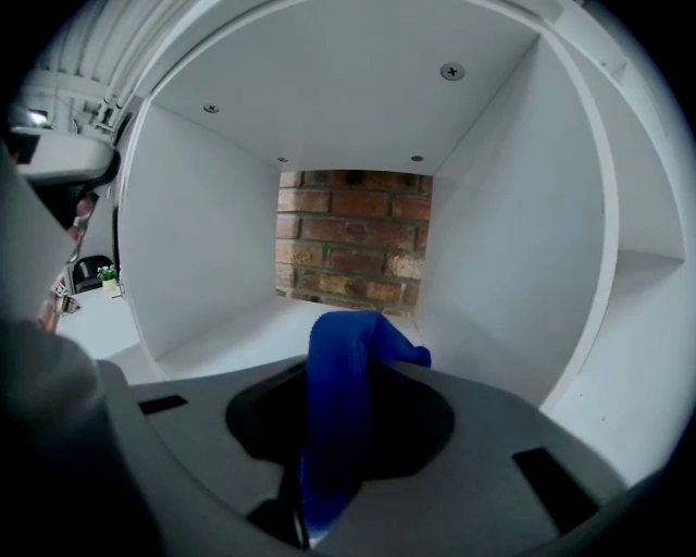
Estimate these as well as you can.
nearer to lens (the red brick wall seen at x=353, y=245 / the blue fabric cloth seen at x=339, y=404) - the blue fabric cloth
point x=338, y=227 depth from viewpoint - 337 mm
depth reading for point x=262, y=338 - 173 mm
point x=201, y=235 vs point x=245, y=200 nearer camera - point x=201, y=235
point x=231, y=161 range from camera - 150 mm
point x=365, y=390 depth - 79 mm
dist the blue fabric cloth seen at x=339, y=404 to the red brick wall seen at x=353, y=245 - 296 mm
